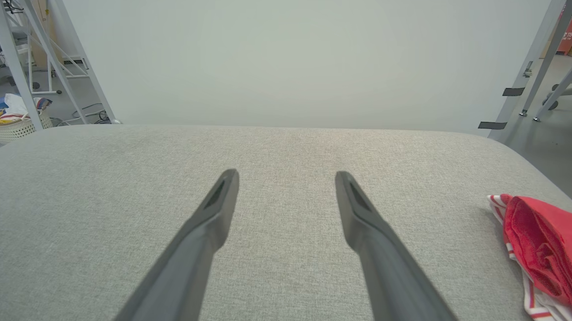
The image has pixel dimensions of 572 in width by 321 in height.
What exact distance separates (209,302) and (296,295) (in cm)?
8.0

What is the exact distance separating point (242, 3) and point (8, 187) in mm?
571

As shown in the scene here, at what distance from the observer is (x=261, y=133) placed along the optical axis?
18.64 inches

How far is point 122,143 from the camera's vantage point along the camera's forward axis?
0.446 meters

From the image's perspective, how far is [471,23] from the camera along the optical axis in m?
0.506

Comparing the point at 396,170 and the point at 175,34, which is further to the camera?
the point at 175,34

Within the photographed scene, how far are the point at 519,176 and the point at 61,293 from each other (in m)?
0.600

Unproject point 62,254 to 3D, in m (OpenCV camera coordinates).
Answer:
(-0.252, 0.106, 0.259)

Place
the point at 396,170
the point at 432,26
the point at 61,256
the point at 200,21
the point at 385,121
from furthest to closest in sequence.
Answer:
the point at 385,121 > the point at 200,21 > the point at 432,26 > the point at 396,170 > the point at 61,256

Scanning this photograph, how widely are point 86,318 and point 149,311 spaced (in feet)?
0.802

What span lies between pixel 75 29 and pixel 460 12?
3.248 ft

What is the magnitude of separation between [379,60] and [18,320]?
0.724m

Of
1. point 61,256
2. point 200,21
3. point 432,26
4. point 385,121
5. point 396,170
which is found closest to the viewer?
point 61,256

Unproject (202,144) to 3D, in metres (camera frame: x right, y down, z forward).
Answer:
(-0.150, -0.028, 0.433)

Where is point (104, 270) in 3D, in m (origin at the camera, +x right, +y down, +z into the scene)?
(-0.189, 0.115, 0.244)

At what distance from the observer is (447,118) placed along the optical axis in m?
0.644

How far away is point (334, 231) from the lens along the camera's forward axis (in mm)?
276

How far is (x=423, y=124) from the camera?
664 mm

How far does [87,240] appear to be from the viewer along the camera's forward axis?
272 mm

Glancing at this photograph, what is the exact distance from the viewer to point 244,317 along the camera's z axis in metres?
0.212

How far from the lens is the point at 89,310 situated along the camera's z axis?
21.6cm

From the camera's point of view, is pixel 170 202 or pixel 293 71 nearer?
pixel 170 202

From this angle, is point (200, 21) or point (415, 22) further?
point (200, 21)
